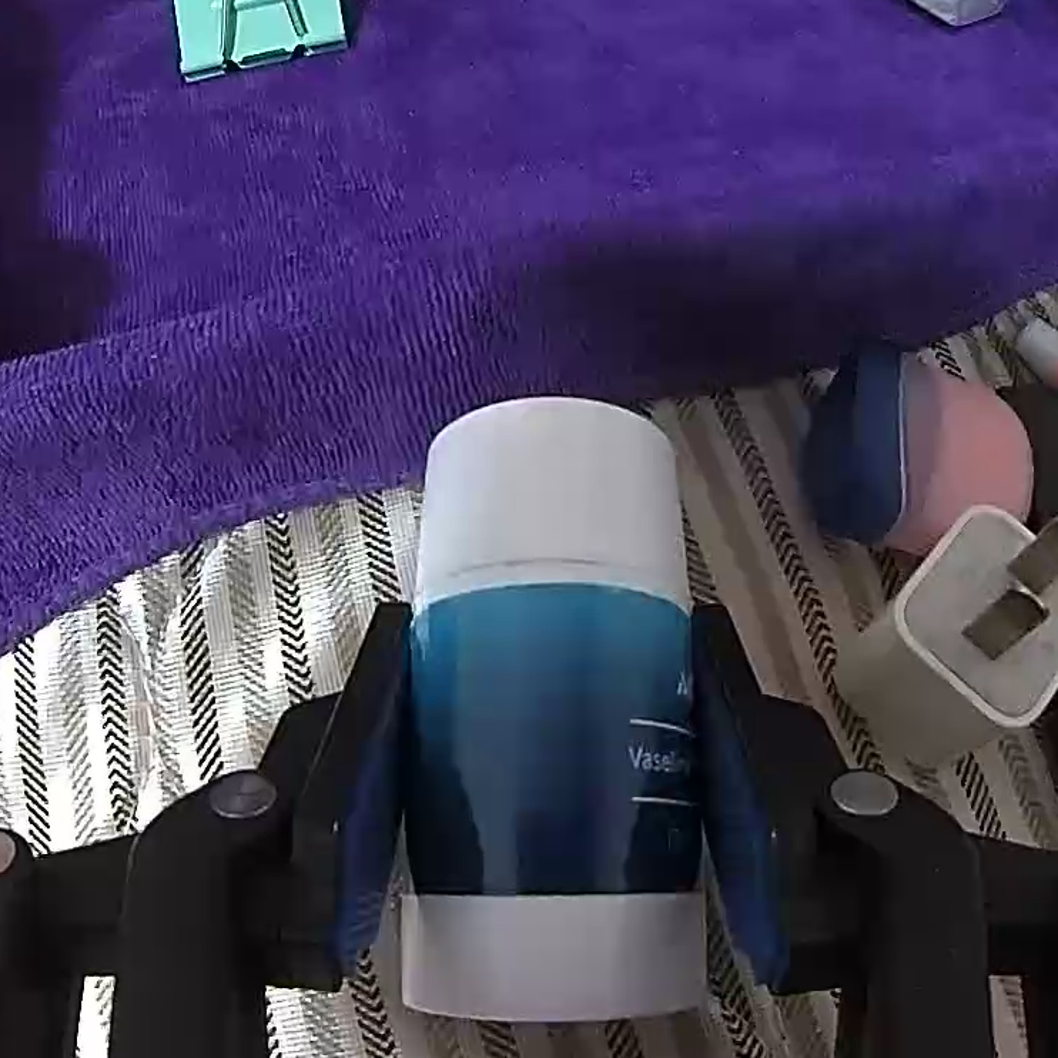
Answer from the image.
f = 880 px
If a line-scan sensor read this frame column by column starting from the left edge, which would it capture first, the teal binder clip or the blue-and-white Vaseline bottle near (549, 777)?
The teal binder clip.
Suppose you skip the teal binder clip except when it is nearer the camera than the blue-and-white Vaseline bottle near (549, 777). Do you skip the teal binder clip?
Yes.
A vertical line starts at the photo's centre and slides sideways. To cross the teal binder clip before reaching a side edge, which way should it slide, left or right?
Left.
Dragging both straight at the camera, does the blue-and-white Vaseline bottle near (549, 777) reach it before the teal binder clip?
Yes.
